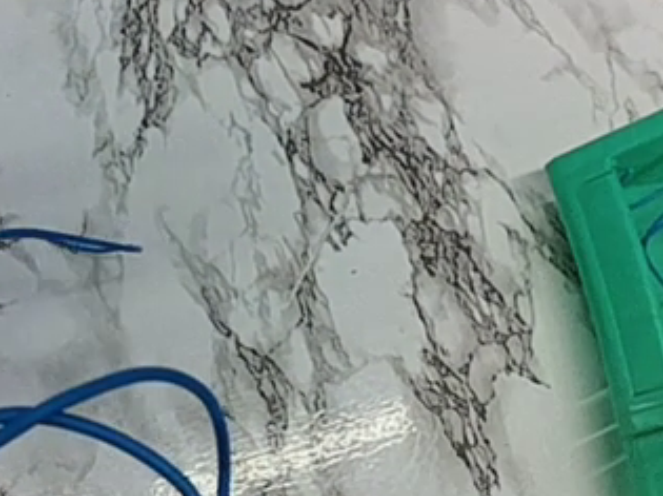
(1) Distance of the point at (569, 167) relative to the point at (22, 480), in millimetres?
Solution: 249 millimetres
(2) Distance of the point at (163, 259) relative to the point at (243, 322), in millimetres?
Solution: 39 millimetres
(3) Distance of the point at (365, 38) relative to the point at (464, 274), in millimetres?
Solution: 117 millimetres
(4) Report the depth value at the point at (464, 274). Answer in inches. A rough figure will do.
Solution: 12 inches
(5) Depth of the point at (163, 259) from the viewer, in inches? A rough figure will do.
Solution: 11 inches
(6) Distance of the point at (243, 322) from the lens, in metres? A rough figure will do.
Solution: 0.28 metres
